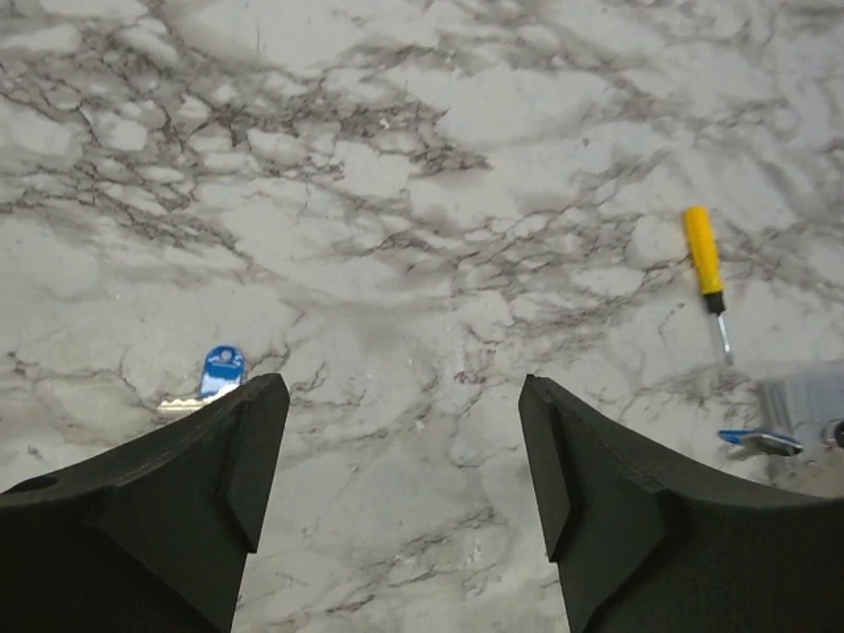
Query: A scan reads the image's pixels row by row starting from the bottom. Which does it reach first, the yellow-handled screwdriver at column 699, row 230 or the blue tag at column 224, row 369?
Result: the blue tag
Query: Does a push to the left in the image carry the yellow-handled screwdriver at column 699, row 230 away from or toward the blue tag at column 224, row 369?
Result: toward
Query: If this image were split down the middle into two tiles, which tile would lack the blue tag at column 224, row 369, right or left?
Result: right
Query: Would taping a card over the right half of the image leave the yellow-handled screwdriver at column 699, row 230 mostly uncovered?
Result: no
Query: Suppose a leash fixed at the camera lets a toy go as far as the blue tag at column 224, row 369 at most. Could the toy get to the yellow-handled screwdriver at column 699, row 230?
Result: no
